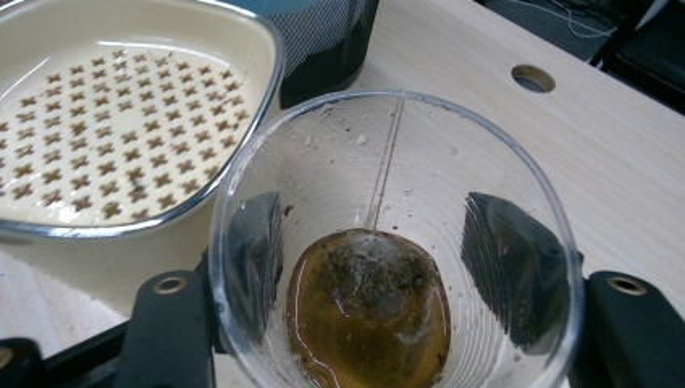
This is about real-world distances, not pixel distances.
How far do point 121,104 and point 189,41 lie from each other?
2.10 inches

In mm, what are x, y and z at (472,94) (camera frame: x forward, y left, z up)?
(361, -136, 104)

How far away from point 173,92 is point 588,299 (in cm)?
19.1

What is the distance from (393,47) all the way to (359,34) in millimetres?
93

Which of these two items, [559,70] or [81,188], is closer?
[81,188]

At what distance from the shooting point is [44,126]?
0.529 ft

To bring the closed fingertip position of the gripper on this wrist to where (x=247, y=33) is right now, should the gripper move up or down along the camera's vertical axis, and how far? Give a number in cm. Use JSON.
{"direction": "up", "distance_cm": 9.3}

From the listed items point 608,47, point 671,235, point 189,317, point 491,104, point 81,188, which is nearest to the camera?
point 189,317

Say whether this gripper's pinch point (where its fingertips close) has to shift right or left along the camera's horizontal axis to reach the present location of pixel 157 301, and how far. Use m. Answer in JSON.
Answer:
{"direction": "left", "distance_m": 0.043}

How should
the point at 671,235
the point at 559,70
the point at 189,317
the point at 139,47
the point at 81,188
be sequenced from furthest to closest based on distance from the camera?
the point at 559,70, the point at 671,235, the point at 139,47, the point at 81,188, the point at 189,317

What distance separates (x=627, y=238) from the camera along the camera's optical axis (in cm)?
28.1

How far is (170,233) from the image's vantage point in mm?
120

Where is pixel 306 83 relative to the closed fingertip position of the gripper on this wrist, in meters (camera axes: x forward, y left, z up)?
(0.201, 0.040, 0.108)

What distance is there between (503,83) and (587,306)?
0.36m

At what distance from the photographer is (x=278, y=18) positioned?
0.800 feet

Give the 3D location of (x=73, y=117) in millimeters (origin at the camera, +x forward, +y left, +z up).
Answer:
(166, 128, 37)

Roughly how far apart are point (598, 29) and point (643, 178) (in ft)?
6.18

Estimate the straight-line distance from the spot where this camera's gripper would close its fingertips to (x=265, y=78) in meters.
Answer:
0.10

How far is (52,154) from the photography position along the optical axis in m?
0.15

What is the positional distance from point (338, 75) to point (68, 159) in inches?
9.00

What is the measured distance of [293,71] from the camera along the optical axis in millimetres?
298

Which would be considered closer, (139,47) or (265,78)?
(265,78)

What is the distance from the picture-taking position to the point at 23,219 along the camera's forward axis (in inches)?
5.36

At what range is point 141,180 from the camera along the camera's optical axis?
15.0 centimetres

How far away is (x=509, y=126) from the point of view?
340 mm

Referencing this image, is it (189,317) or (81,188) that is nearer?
(189,317)

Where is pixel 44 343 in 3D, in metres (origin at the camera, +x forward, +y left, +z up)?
(0.201, 0.171, -0.086)
